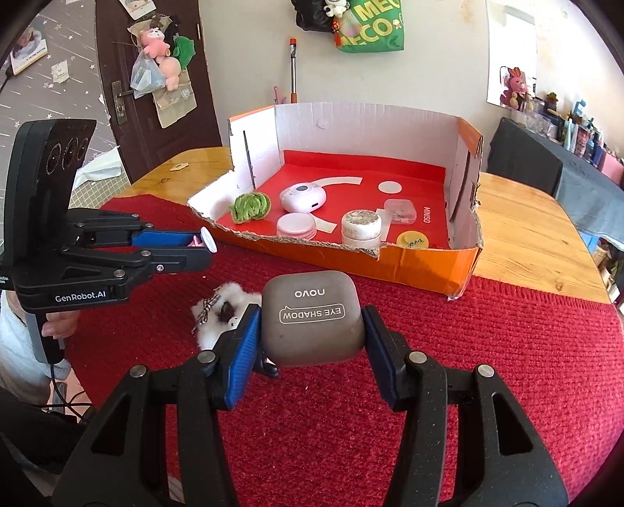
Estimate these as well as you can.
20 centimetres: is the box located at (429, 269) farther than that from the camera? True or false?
false
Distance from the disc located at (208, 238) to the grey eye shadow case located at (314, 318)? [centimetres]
11.2 centimetres
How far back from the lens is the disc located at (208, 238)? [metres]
0.170 metres
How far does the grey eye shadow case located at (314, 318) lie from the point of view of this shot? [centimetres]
10.0 centimetres
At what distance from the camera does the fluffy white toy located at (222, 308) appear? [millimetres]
171 millimetres
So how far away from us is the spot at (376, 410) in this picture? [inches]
4.6 inches
